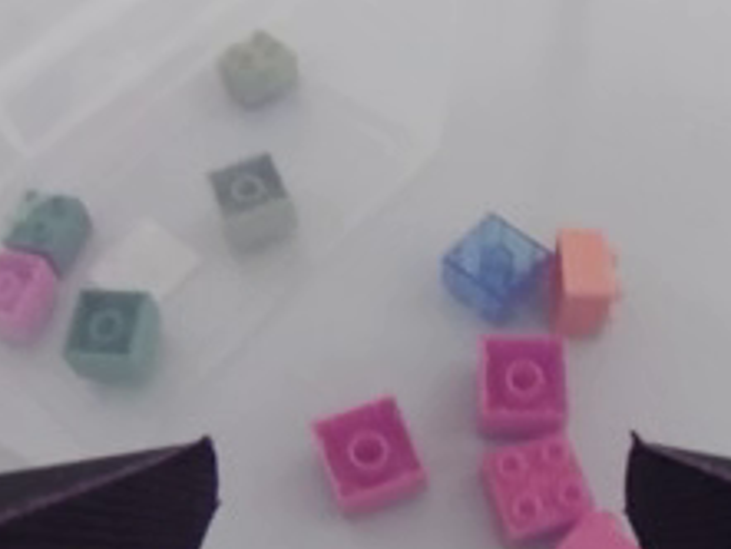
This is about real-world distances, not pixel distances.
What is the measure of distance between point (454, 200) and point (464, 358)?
0.268ft

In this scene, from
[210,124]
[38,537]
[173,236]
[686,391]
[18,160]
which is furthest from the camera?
[686,391]

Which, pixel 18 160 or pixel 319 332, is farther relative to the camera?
pixel 319 332

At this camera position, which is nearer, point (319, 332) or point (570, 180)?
point (319, 332)

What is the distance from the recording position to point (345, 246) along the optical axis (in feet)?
1.068

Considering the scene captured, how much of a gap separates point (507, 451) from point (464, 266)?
0.078 meters

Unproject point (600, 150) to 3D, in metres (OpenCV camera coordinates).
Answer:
(0.114, -0.061, 0.350)

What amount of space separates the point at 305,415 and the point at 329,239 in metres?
0.083

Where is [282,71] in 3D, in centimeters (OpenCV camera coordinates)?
(-2.5, -6.0, 21.6)

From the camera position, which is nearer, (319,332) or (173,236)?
(173,236)

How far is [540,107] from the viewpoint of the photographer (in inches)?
14.55

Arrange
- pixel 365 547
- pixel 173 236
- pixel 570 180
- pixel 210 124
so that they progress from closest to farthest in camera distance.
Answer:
pixel 210 124, pixel 173 236, pixel 365 547, pixel 570 180

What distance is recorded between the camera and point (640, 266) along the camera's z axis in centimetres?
31.0

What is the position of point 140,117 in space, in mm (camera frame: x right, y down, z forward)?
(-56, -39, 178)

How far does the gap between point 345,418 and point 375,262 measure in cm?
8.4

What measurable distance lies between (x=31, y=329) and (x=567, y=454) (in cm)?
17.3

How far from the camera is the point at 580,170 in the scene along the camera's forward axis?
344mm

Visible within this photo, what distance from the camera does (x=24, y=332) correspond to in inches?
7.30

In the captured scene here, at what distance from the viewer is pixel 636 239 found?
1.045 ft

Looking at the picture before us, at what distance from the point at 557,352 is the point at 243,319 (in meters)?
0.128

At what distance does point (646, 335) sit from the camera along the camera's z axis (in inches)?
11.41

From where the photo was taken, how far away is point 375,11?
23.7 cm

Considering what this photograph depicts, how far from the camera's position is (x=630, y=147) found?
13.81 inches
